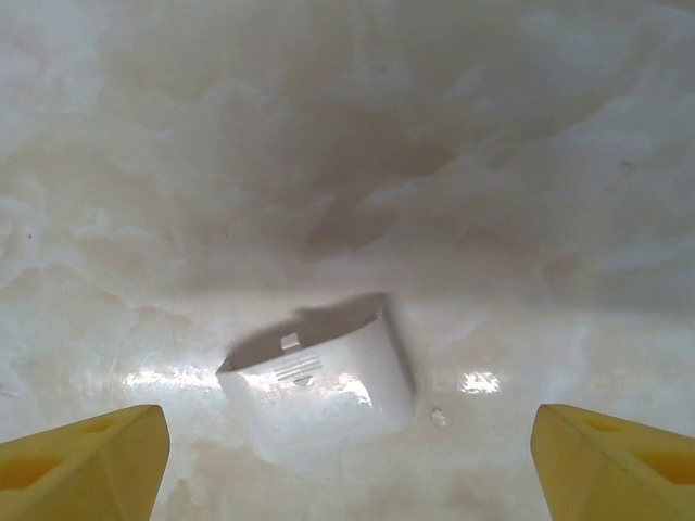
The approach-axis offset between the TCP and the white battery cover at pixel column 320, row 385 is 27 millimetres.
